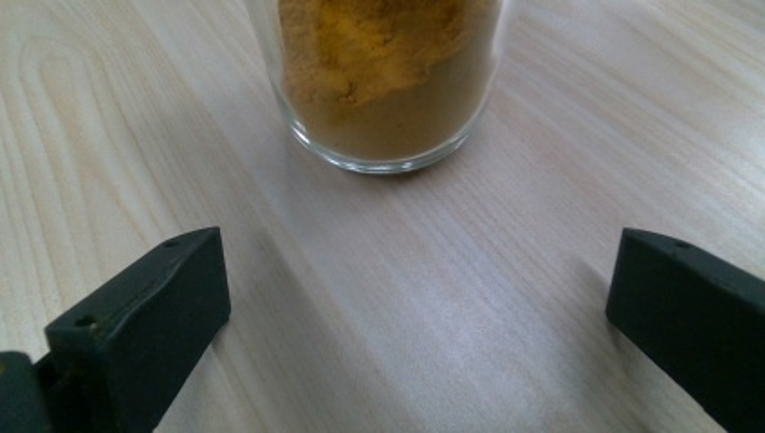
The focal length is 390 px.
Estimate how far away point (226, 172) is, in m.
0.15
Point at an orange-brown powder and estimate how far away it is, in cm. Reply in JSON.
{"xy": [388, 67], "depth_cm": 10.5}
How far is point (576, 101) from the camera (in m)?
0.16
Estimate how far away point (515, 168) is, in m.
0.15
